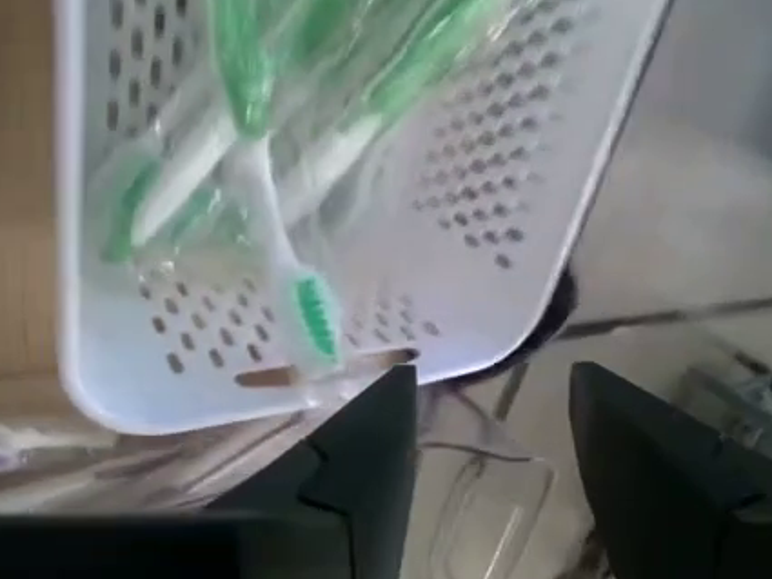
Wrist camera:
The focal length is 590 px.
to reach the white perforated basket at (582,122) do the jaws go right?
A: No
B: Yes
B
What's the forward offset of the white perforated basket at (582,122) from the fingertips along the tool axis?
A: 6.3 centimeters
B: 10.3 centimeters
B
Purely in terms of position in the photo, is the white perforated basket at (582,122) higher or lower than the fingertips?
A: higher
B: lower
A
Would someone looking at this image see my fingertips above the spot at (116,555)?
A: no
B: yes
B
